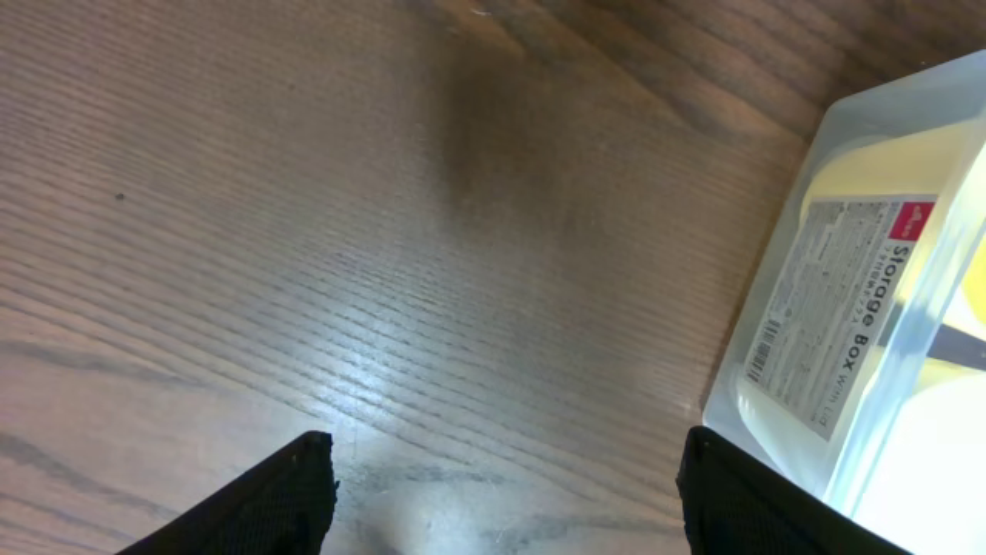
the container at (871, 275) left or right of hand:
right
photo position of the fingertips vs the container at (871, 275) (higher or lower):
lower
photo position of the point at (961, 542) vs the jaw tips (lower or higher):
lower
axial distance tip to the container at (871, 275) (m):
0.07
